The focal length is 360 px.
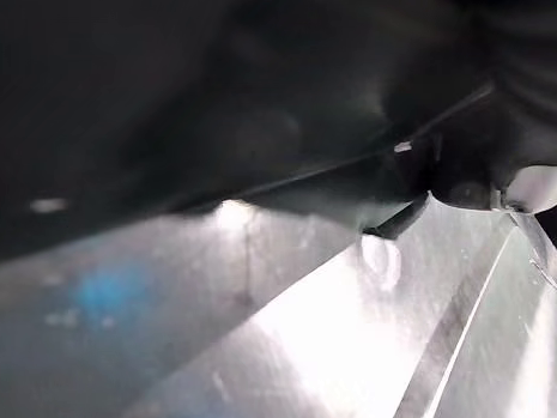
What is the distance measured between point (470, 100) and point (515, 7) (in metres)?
0.03

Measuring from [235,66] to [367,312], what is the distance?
7.5 centimetres

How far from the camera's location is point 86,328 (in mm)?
64

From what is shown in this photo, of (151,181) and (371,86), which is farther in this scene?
(371,86)

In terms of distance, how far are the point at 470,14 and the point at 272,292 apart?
7.2cm

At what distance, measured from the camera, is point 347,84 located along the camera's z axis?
8.4 centimetres

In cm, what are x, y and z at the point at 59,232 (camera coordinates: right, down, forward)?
(-3.7, 0.4, 6.5)

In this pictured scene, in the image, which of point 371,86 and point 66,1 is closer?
point 66,1

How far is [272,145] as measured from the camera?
82 mm

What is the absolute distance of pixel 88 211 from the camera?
0.211 feet

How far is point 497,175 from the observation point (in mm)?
80

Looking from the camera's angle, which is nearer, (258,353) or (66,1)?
(66,1)

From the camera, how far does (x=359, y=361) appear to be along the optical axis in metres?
0.10

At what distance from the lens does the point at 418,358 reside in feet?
0.36

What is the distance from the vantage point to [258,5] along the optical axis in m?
0.06

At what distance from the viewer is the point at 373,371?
9.8 cm

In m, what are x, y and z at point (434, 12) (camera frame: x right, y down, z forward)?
(0.032, -0.040, 0.072)

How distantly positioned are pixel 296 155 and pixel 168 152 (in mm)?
36

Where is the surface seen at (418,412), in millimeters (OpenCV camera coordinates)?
(41, 60, 102)

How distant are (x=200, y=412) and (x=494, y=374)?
107mm

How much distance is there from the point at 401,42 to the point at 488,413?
0.12m
